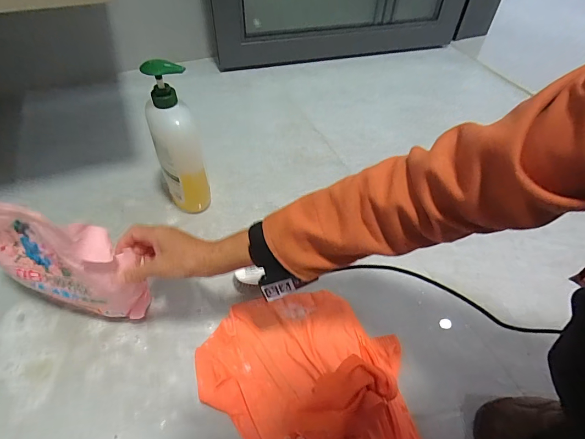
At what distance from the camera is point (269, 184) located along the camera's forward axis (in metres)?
0.700

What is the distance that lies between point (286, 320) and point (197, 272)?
18.6cm

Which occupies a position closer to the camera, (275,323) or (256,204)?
(275,323)

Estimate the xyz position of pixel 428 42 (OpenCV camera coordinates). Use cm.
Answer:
(42.6, -55.6, 111.3)

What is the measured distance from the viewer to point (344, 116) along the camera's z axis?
85.2cm

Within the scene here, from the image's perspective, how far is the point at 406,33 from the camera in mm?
1068

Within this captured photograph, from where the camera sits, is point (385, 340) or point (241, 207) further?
point (241, 207)

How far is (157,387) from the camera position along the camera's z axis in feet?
1.524

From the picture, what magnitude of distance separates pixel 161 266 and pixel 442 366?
41.3cm

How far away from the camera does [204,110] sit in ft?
2.642

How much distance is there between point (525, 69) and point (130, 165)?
6.774 ft

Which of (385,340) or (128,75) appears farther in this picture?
(128,75)

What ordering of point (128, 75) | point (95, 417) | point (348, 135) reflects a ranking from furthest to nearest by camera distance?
point (128, 75) > point (348, 135) > point (95, 417)

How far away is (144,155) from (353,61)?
26.91 inches

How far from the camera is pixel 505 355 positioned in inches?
19.96

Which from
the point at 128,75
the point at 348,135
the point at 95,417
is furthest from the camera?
the point at 128,75

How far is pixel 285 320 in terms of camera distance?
0.525 meters

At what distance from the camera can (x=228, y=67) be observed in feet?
3.217

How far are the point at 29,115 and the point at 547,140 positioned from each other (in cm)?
94.7

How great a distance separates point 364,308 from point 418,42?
0.908 m

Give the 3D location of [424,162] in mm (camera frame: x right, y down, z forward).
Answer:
(111, -48, 296)

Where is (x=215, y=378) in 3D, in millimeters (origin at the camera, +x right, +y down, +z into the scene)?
(-101, 208, 463)

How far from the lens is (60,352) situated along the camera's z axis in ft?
1.613
